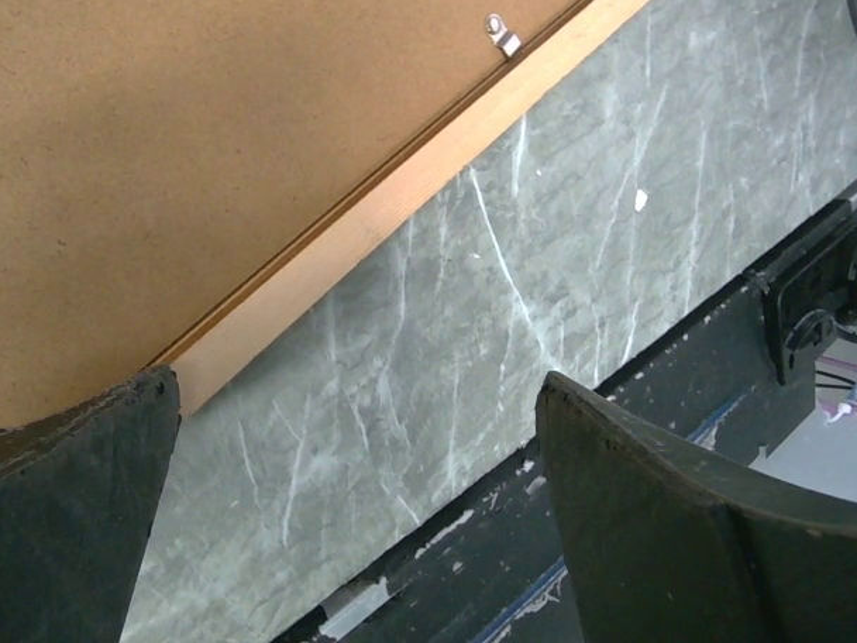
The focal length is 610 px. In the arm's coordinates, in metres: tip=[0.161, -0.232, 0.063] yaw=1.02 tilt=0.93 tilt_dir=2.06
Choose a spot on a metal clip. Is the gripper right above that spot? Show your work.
Metal clip: pixel (505, 40)
Where the gripper would land: (268, 346)
Gap right in the picture ≈ 0.080 m
Gap up in the picture ≈ 0.102 m
Picture right, in the arm's axes = (cos(yaw), sin(yaw)) = (cos(1.02), sin(1.02)) = (0.523, 0.852)
Picture up, in the arm's axes = (-sin(yaw), cos(yaw)) = (-0.852, 0.523)
Move = gap right × picture right + gap up × picture up = 0.080 × (0.523, 0.852) + 0.102 × (-0.852, 0.523) = (-0.045, 0.122) m
New position = tip + move = (0.161, -0.232) + (-0.045, 0.122) = (0.116, -0.110) m
Distance to move = √((-0.045)² + 0.122²) = 0.130 m
Lined up (within 0.02 m)? 0.130 ≥ 0.02, so no
